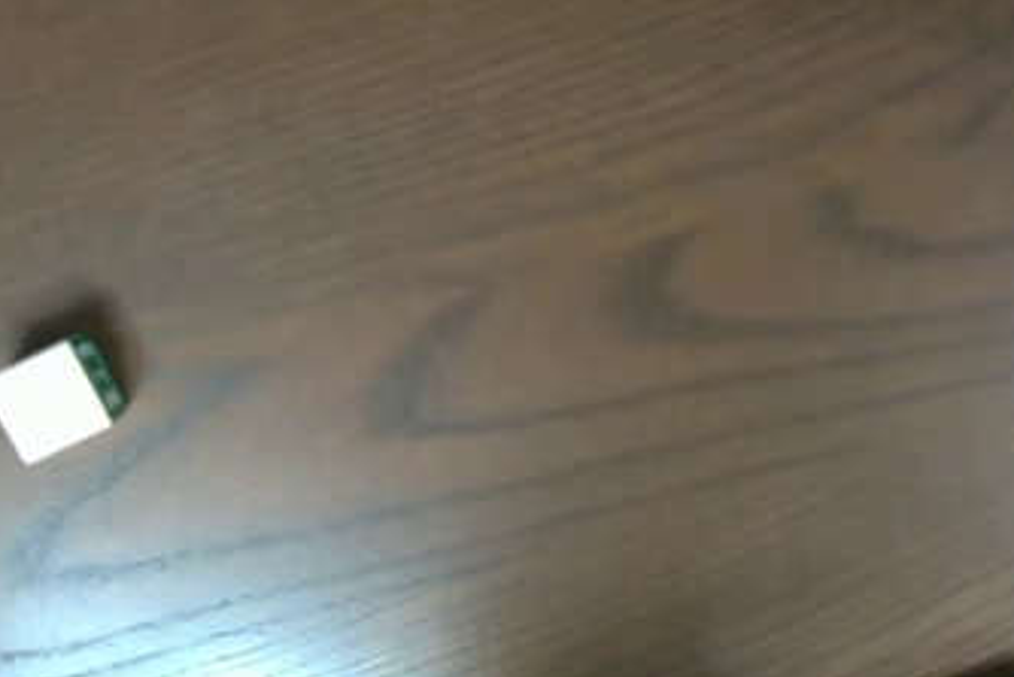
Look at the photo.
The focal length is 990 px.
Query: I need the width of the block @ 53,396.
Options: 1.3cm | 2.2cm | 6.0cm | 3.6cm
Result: 3.6cm
